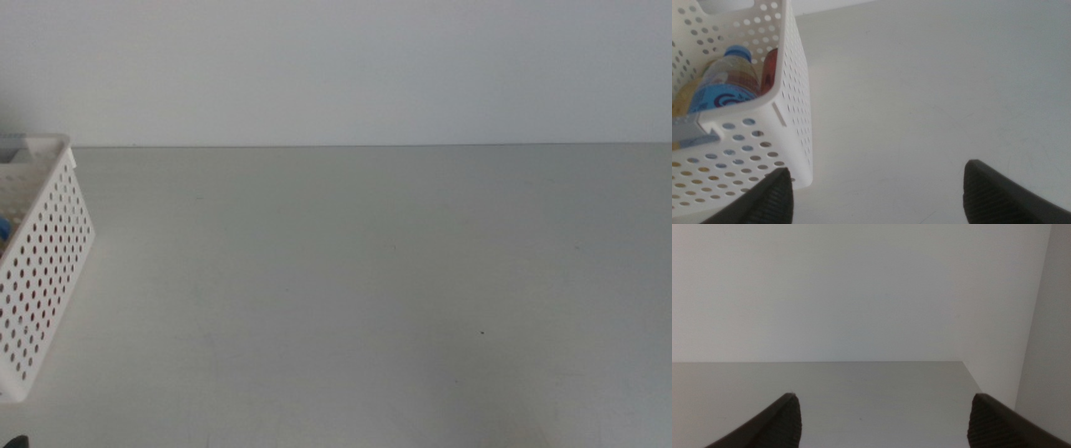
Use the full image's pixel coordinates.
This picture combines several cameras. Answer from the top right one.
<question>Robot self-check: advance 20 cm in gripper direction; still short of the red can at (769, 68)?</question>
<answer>yep</answer>
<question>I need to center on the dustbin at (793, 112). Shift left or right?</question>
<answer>left</answer>
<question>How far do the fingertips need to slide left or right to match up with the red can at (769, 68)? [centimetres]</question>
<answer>13.9 cm to the left</answer>
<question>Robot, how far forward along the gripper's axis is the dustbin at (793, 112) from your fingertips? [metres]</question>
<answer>0.143 m</answer>
